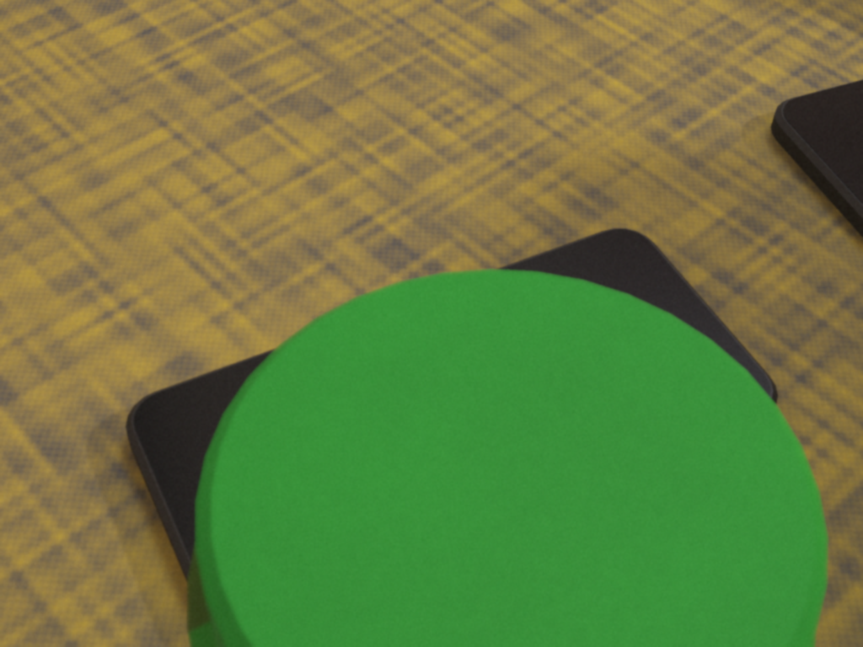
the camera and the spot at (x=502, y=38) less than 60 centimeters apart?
yes
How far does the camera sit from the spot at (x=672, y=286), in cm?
30.9 centimeters
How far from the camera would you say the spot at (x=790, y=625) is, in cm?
13.3 centimeters
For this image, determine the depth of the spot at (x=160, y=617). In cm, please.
25.5 centimeters
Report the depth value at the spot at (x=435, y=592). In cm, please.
13.4 centimeters
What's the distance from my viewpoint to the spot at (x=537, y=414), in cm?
15.1 centimeters
